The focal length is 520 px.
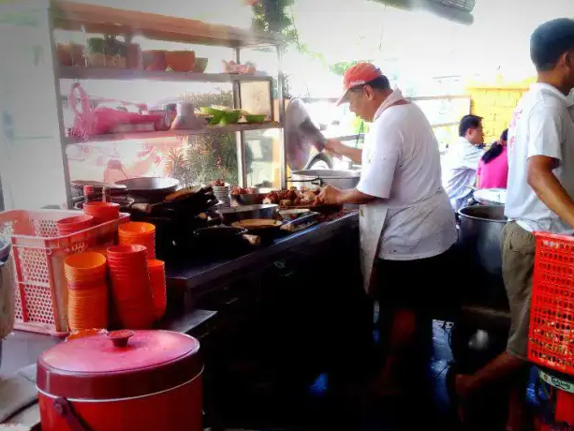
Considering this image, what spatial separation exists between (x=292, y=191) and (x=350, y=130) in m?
3.72

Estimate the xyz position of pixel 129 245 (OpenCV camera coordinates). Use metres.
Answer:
(-0.55, 0.11, 1.81)

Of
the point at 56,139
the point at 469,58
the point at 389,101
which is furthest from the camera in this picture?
the point at 469,58

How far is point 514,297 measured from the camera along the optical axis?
240cm

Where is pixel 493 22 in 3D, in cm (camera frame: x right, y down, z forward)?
(376, -353, 944)

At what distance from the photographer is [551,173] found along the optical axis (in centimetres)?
213

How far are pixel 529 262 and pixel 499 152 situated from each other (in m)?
2.58

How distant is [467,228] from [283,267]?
1089 millimetres

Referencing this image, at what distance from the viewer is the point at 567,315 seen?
6.17 ft

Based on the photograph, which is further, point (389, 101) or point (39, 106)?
point (389, 101)

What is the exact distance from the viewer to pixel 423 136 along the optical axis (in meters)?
2.84

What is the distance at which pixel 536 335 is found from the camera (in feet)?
6.57

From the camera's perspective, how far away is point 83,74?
2.44 m

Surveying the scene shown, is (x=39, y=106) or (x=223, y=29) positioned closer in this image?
(x=39, y=106)

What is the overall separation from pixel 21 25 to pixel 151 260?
1.30m

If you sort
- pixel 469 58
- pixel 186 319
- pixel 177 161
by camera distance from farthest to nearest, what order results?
pixel 469 58 → pixel 177 161 → pixel 186 319

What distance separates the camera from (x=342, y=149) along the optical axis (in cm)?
381

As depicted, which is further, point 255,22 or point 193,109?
point 255,22

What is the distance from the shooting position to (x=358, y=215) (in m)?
3.53

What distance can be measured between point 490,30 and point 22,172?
30.0ft

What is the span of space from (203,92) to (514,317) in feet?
12.3

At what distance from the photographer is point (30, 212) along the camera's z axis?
2112mm

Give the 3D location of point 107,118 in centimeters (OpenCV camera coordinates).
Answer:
(-88, -47, 253)
